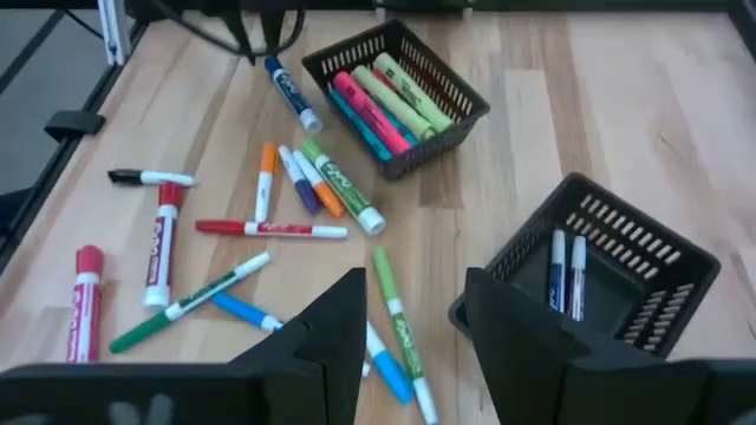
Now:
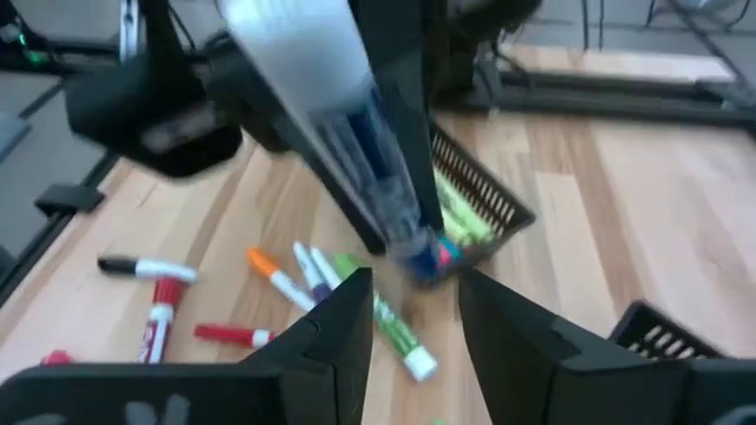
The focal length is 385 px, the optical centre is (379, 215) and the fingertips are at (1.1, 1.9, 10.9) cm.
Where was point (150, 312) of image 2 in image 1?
[158, 211]
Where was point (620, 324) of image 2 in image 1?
[554, 192]
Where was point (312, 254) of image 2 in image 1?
[294, 155]
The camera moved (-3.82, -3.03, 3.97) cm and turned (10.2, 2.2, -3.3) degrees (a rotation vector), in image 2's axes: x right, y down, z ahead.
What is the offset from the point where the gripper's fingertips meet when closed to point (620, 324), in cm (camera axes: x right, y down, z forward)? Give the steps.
In image 1: (554, 192)
Lens distortion: small
Corrected for the turn = (554, 192) rotated by (-10.2, -2.2, 3.3) degrees = (537, 270)
Shift in x = 537 - 620 = -83 px
Pixels from centre = 537 - 379 = 158 px
Depth = (focal length * move right - pixels from centre * move ahead) / shift = (385 * (-3.82) - 158 * 3.97) / (-83) = (-1470.7 - 627.26) / (-83) = -2097.96 / (-83) = 25.3 cm
Right of the camera ≈ 16.1 cm
Down from the camera ≈ 7.2 cm
From the fingertips = (right, down, depth) - fingertips = (16.1, 7.2, 25.3) - (1.1, 1.9, 10.9) = (15.0, 5.3, 14.4) cm
Between the fingers? no
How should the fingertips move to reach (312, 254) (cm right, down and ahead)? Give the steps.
In image 1: (294, 155)
Lens distortion: small
Corrected for the turn = (294, 155) rotated by (-10.2, -2.2, 3.3) degrees = (281, 219)
Shift in y = 219 - 254 = -35 px
Pixels from centre = 219 - 215 = 4 px
Depth = (focal length * move down - pixels from centre * move ahead) / shift = (385 * (-3.03) - 4 * 3.97) / (-35) = (-1166.55 - 15.88) / (-35) = -1182.43 / (-35) = 33.8 cm
Right of the camera = (x - centre x) * depth / focal length = (312 - 379) * 33.8 / 385 = -5.9 cm
Down from the camera = (y - centre y) * depth / focal length = (254 - 215) * 33.8 / 385 = 3.4 cm
From the fingertips = (right, down, depth) - fingertips = (-5.9, 3.4, 33.8) - (1.1, 1.9, 10.9) = (-7.0, 1.5, 22.9) cm
Between the fingers? no
